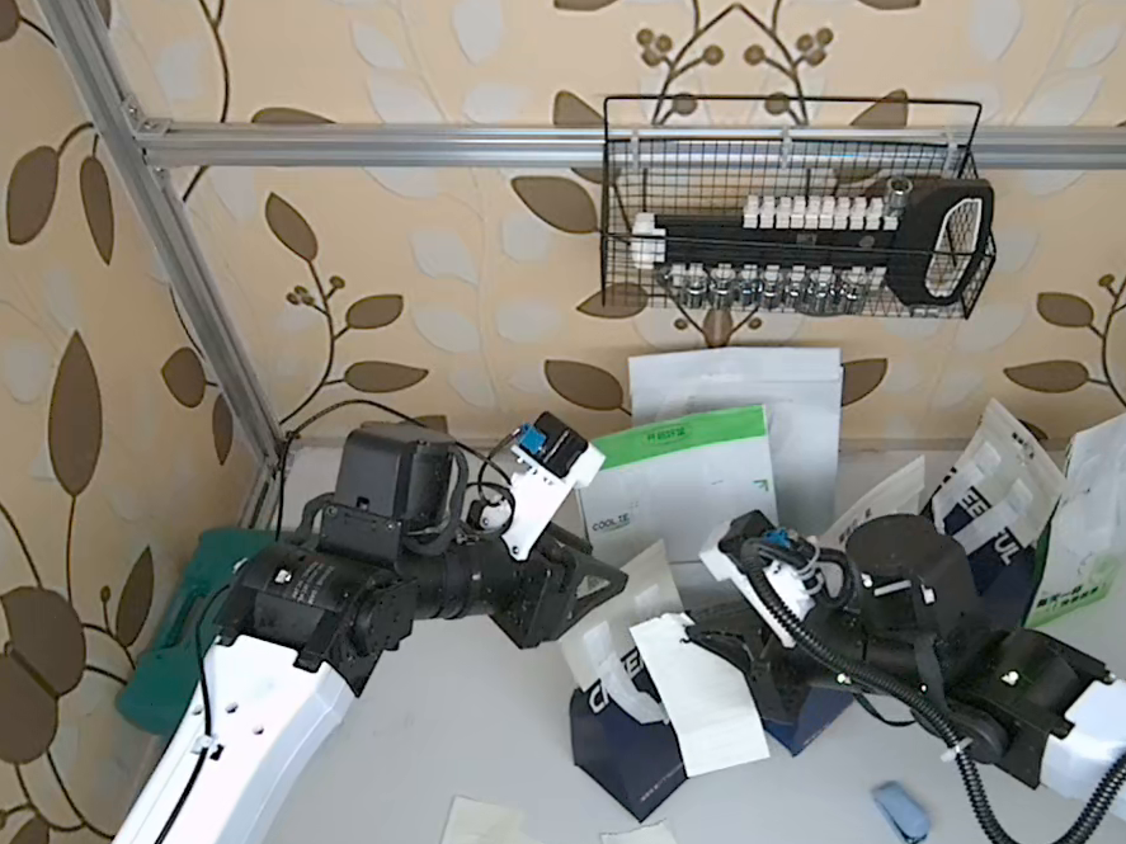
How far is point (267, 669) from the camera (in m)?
0.47
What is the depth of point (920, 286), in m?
0.90
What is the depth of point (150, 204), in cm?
96.7
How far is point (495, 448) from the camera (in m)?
0.59
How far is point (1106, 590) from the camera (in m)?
1.05
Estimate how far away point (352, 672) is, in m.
0.50
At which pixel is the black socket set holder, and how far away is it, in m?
(924, 241), 0.850 m
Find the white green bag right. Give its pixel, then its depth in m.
(1097, 518), 0.935 m
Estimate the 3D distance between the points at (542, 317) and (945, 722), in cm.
73.9
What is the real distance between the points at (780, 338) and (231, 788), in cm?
87.2
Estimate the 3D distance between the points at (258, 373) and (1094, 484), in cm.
99.7
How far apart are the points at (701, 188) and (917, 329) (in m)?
0.33
